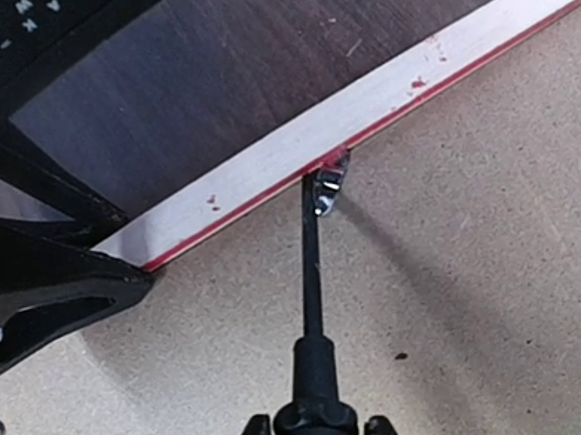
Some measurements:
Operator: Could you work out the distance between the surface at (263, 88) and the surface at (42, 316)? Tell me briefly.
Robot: The distance separating the surface at (263, 88) and the surface at (42, 316) is roughly 4.4 in.
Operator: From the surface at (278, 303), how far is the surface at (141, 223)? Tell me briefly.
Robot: Between the surface at (278, 303) and the surface at (141, 223), the distance is 2.0 in.
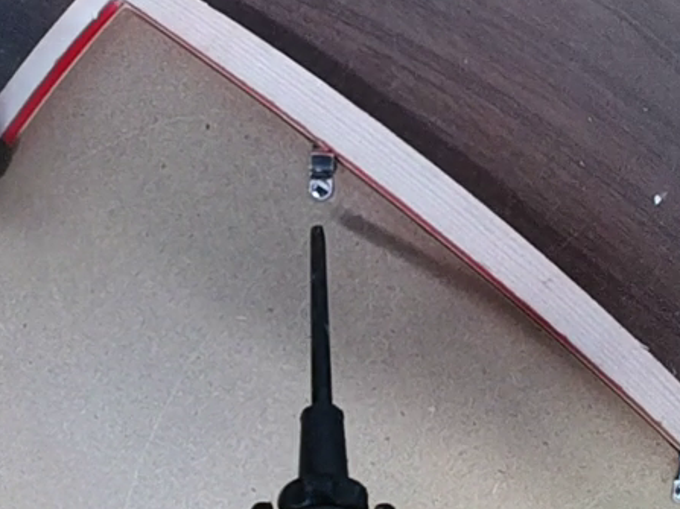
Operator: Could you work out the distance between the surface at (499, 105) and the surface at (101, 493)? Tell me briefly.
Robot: The distance separating the surface at (499, 105) and the surface at (101, 493) is roughly 8.1 in.
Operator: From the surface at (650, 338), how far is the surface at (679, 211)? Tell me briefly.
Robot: Between the surface at (650, 338) and the surface at (679, 211), the distance is 2.0 in.
